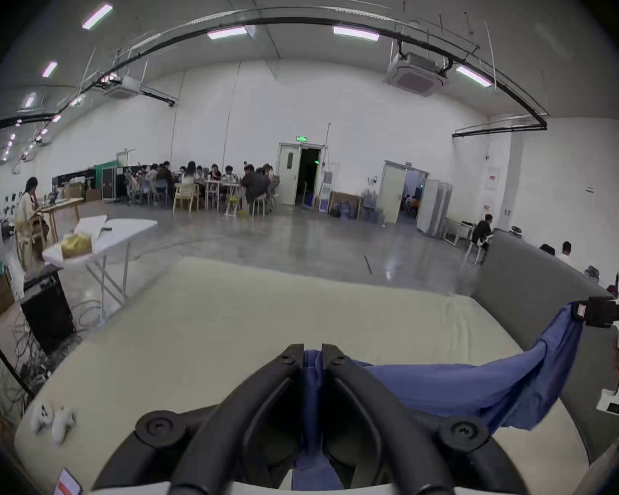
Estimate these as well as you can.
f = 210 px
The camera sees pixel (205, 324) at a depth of 682 millimeters.
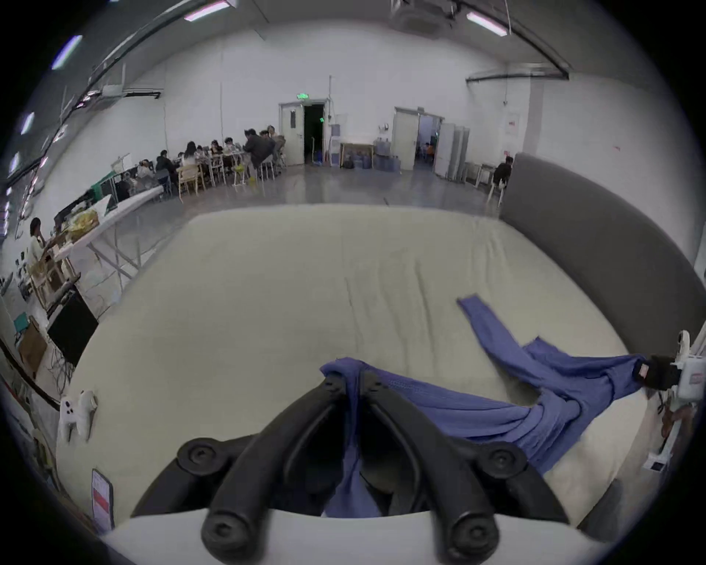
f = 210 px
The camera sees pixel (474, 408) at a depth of 194 millimeters.
